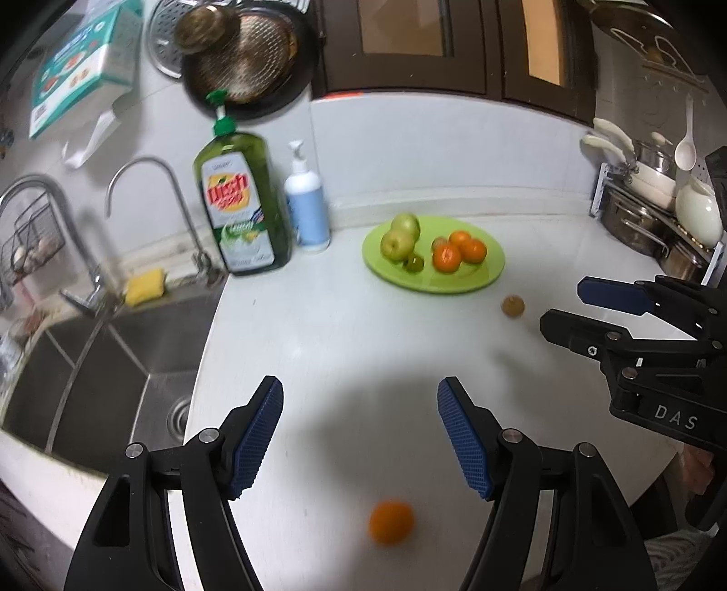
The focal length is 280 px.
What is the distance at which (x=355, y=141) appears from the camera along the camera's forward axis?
1.393ft

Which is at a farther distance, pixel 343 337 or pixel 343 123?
pixel 343 123

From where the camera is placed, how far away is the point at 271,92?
0.32 meters

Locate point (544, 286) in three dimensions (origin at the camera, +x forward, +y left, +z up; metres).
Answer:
(0.355, -0.278, 0.034)

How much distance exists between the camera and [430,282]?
14.11 inches

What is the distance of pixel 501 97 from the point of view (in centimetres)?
42.7

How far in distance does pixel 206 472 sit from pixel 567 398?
0.31 metres

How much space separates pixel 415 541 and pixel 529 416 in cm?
15.5

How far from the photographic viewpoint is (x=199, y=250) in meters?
0.41

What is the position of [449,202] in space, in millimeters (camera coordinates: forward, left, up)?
(512, -178, 214)

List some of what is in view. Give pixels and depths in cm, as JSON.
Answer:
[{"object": "loose orange", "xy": [390, 522], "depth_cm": 16.8}, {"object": "white counter", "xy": [345, 327], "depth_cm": 32.9}, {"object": "brown fruit", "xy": [513, 306], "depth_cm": 30.7}]

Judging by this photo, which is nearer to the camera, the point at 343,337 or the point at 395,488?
the point at 395,488

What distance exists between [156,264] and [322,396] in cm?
49.4

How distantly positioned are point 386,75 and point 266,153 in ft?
0.96

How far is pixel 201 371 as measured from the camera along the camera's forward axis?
11.47 inches

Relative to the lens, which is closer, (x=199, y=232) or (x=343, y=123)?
(x=343, y=123)

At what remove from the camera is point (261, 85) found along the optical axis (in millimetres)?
300

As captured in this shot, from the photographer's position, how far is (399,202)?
19.78 inches
